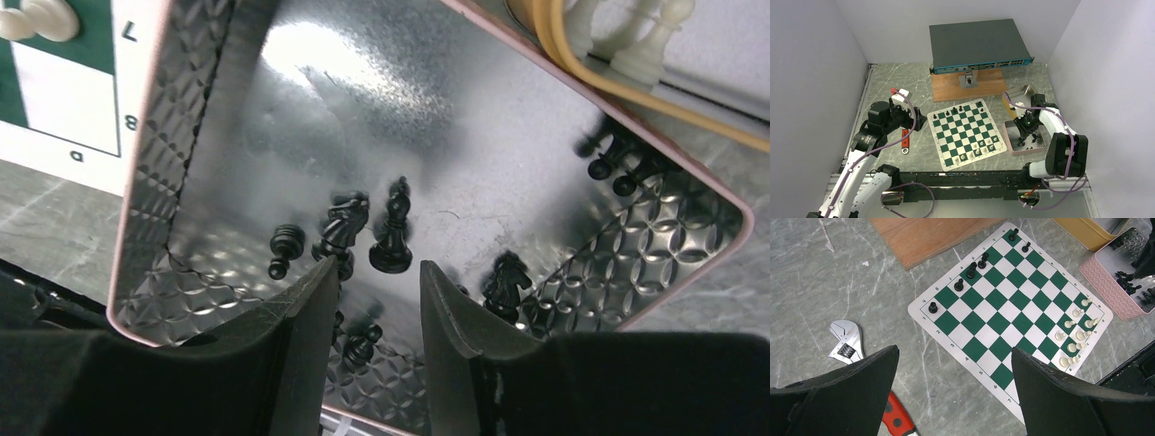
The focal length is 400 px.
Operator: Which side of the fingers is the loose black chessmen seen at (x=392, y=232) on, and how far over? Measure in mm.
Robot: Right: 6 millimetres.
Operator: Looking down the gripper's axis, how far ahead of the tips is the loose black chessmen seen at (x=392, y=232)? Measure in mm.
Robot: 23 millimetres.
